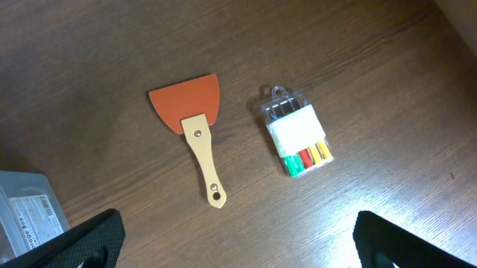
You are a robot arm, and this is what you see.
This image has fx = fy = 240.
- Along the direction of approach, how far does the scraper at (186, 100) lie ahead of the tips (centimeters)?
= 25.8
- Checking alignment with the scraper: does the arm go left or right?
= left
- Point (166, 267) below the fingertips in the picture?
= yes
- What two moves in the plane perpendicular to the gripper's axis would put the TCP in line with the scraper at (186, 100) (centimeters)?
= left: 7.2 / down: 2.9
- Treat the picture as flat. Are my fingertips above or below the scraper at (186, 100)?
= below
